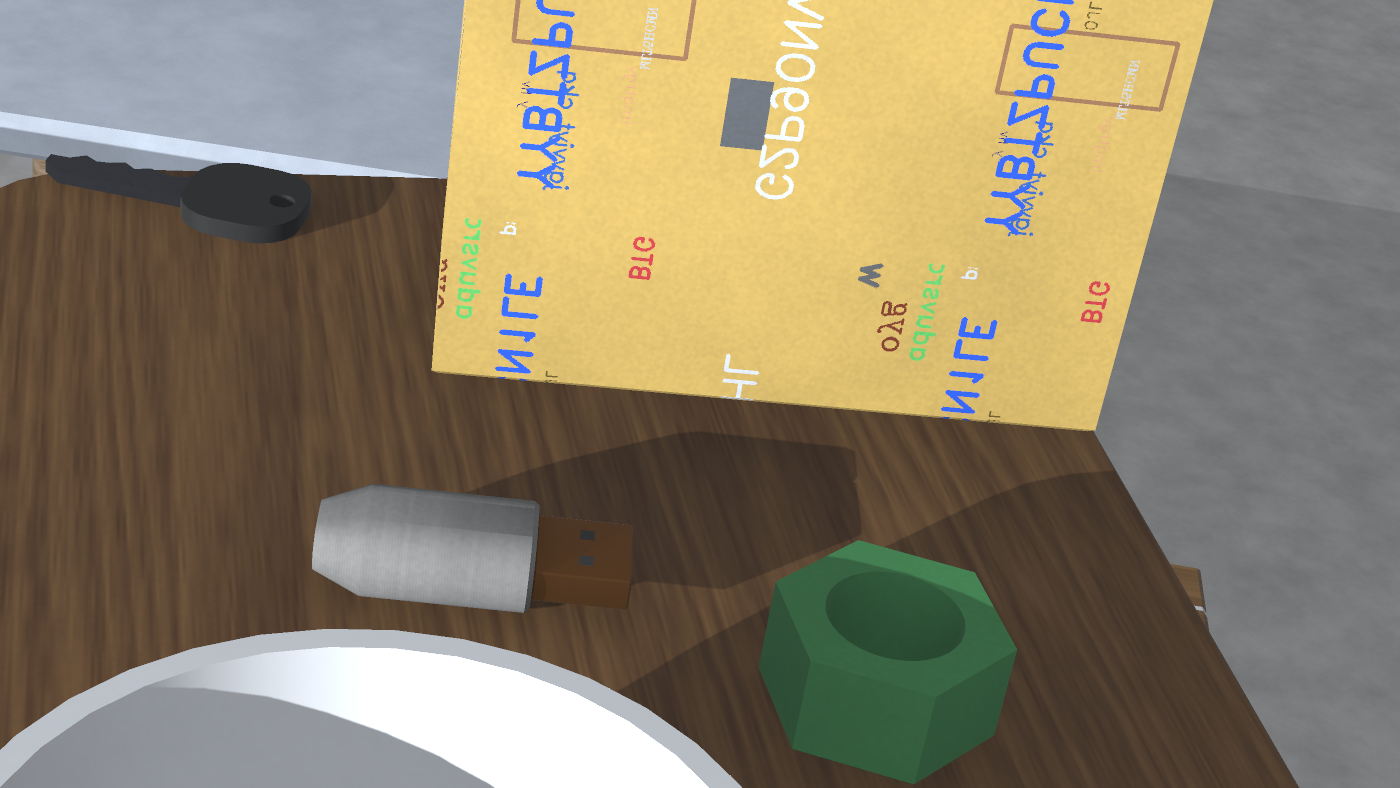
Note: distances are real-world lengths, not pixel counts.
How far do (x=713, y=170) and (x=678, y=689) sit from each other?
74 mm

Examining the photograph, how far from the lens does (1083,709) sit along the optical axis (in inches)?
11.75

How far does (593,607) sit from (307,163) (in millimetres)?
1272

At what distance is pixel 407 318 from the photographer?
1.157ft

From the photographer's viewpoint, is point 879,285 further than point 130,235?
No

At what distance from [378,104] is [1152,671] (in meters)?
1.358

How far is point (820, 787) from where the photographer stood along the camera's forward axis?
28.0cm

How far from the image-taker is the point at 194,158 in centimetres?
153.9

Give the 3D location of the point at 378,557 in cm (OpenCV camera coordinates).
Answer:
(-3.9, 2.0, 29.1)

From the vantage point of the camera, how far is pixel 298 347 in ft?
1.123

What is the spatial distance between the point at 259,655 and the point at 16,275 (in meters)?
0.120

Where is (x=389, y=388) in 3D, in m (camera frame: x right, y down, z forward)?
(-0.043, -0.001, 0.337)

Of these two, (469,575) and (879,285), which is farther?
(879,285)

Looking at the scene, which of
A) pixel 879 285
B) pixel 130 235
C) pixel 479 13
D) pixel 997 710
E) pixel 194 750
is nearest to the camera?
pixel 194 750

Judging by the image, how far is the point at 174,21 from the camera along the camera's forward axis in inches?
66.11

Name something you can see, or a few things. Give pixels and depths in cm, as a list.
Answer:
- plug (468,550): 29.2 cm
- nut (875,692): 27.7 cm

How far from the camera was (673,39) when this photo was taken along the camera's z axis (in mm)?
315

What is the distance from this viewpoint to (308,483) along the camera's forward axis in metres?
0.315
